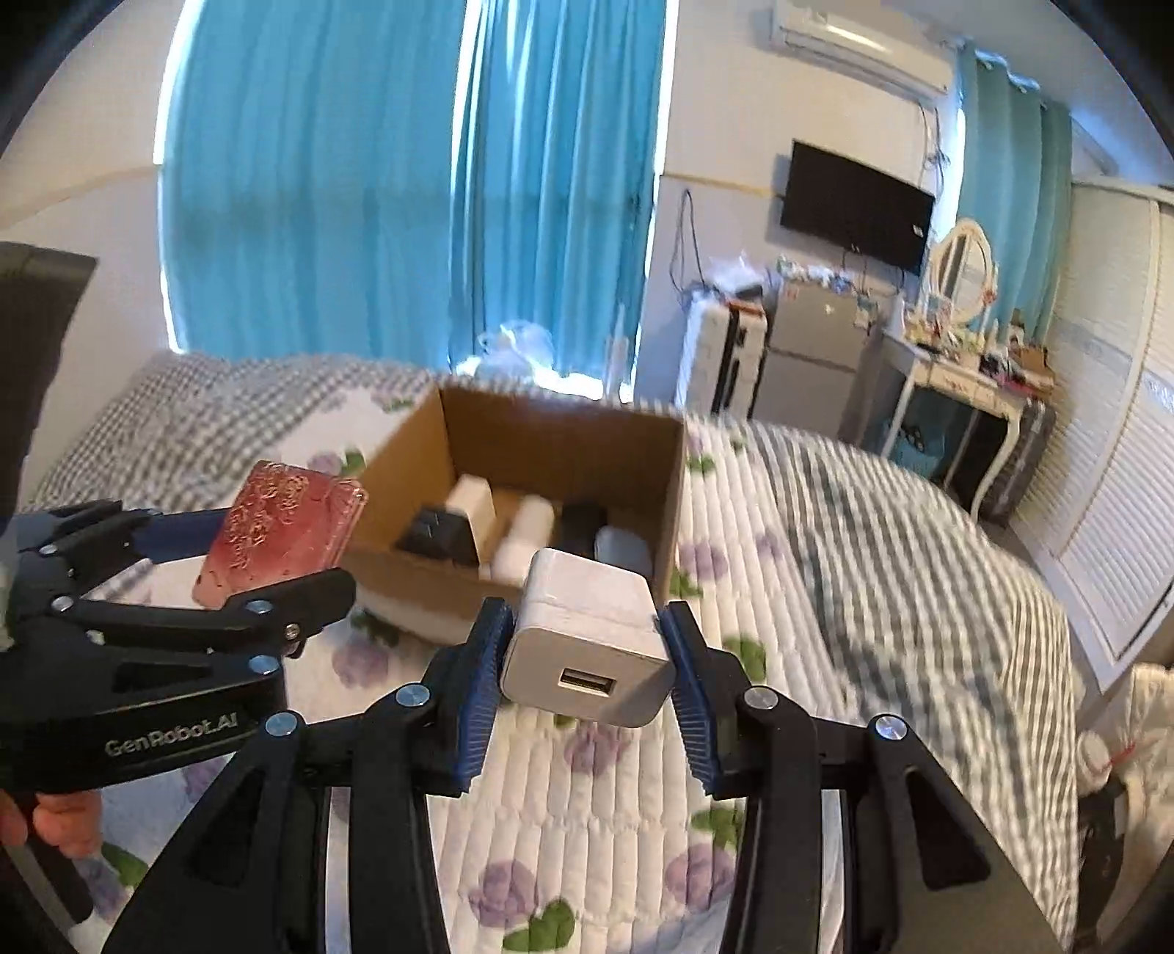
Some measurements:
**Could a parallel gripper set to 20mm close around the white USB charger block located at (587, 634)? Write 1 for yes and 0 for no.**
0

**How far does the camera sit from the white USB charger block located at (587, 634)? Use a full sentence.**
The white USB charger block located at (587, 634) has a depth from the camera of 97mm.

**For this image, determine the depth of the grey checked blanket located at (917, 558). Use a full sentence.**
Looking through the camera, the grey checked blanket located at (917, 558) is about 359mm away.

**What's the range from the camera to the box located at (513, 433)? Use a full sentence.**
In this image, the depth of the box located at (513, 433) is roughly 401mm.

